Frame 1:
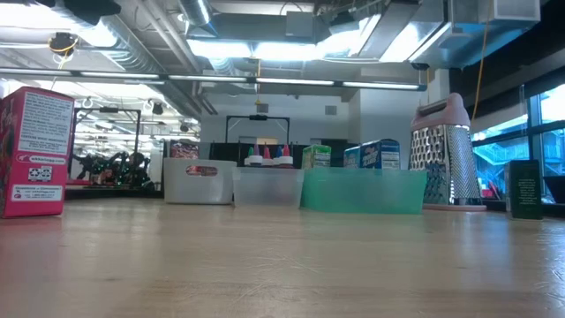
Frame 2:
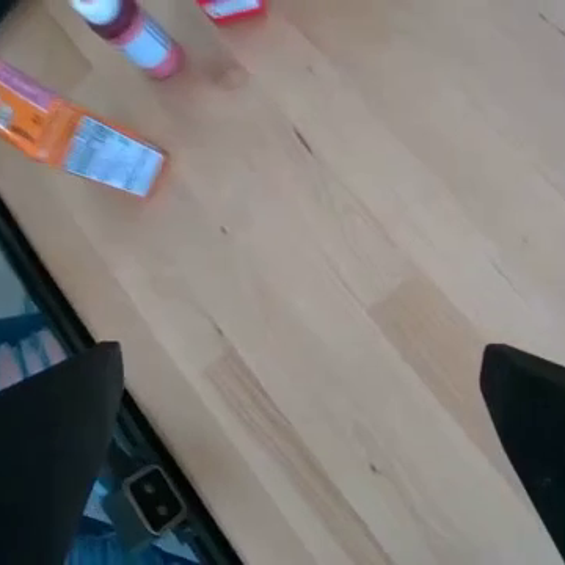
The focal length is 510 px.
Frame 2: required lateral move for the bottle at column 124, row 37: left
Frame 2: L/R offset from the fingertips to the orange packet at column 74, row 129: left: 12.1 cm
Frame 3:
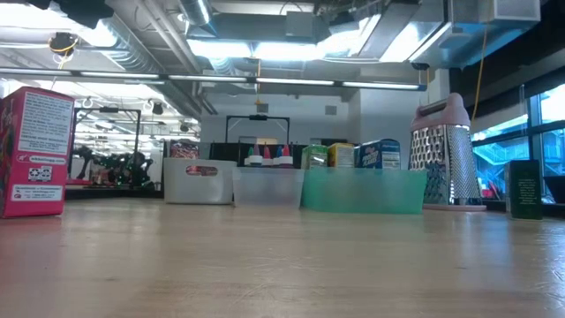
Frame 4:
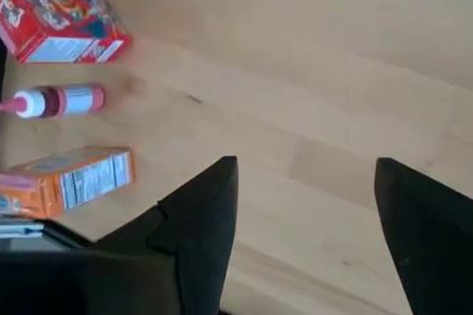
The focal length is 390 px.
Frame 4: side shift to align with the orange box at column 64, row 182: left: 21.4 cm
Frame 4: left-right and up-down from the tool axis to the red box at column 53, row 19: left: 21.7 cm and up: 0.9 cm
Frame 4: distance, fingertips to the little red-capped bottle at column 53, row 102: 37.8 cm
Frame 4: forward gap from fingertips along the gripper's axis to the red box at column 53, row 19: 26.5 cm
